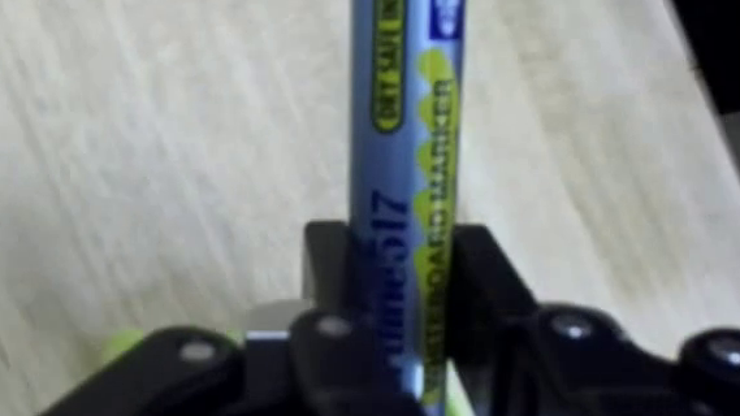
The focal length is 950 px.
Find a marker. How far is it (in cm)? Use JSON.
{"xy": [407, 82], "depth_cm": 15.1}
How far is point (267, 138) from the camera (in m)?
0.40
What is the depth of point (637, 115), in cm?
44.5
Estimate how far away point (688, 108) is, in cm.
45.2
